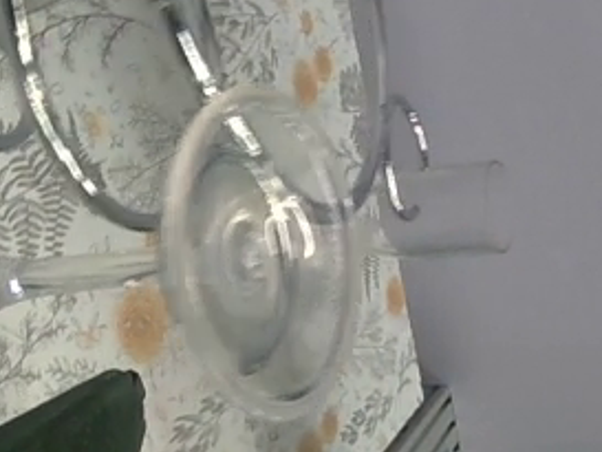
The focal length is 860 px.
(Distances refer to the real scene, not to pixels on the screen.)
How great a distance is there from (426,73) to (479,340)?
288mm

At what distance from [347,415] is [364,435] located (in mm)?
36

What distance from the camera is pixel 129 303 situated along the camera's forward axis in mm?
527

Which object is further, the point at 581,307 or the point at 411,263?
the point at 411,263

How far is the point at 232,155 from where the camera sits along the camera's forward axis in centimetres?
17.4

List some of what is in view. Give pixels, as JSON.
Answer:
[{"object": "hanging glass", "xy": [252, 256]}]

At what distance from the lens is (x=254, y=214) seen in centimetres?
18.6

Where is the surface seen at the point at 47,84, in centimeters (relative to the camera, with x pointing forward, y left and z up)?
(49.9, 13.8, 7.7)

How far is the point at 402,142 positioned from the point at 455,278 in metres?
0.16

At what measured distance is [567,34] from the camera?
77.3 centimetres

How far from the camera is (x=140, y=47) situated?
1.824 ft

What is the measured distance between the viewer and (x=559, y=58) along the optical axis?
30.79 inches

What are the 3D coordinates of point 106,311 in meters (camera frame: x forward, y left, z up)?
(0.510, 0.110, -0.050)

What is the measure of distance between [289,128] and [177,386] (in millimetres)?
394

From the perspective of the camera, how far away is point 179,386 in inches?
22.03

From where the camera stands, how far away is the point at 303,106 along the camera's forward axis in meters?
0.72

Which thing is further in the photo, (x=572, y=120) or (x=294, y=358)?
(x=572, y=120)

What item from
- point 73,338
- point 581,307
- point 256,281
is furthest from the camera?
point 581,307
